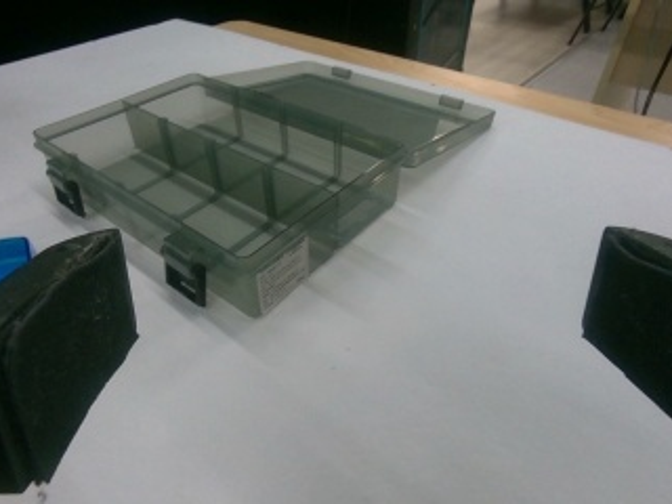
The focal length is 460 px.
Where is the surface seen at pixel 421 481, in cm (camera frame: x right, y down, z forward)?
(3.0, 8.2, 16.3)

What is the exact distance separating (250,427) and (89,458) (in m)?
0.061

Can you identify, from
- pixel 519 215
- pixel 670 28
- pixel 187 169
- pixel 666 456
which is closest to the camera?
pixel 666 456

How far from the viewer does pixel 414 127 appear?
36.7 cm

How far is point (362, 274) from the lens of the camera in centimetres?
24.5

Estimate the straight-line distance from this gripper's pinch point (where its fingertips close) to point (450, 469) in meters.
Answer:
0.097

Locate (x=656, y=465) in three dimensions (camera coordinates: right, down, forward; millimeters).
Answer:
(115, 77, 166)

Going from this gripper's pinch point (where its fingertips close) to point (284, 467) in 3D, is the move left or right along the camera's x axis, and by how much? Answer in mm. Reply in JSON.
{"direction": "left", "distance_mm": 25}

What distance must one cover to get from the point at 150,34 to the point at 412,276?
53.8 centimetres

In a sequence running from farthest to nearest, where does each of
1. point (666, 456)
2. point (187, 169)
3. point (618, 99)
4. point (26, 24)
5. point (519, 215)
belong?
1. point (618, 99)
2. point (26, 24)
3. point (187, 169)
4. point (519, 215)
5. point (666, 456)

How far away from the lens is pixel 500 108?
40.5cm

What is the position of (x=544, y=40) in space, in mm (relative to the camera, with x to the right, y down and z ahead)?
(1298, -1314, 2853)

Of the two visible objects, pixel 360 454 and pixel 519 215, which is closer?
pixel 360 454

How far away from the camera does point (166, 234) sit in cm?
22.3

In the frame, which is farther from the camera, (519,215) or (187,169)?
(187,169)

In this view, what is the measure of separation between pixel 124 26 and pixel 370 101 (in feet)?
2.235

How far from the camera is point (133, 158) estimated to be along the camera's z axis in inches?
13.20

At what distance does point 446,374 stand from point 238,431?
0.090 m

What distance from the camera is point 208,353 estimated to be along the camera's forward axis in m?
0.206

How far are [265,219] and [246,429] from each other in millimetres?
133

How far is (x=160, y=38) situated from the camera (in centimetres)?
57.3

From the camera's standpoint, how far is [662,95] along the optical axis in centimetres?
128.8

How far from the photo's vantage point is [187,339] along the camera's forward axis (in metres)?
0.213

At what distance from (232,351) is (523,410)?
0.414 feet

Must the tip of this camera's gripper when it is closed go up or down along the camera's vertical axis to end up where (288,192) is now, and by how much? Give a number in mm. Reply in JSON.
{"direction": "up", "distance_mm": 40}

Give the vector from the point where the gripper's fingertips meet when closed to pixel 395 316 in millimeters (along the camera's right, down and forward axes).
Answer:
(23, 25, 110)

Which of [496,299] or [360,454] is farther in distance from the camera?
[496,299]
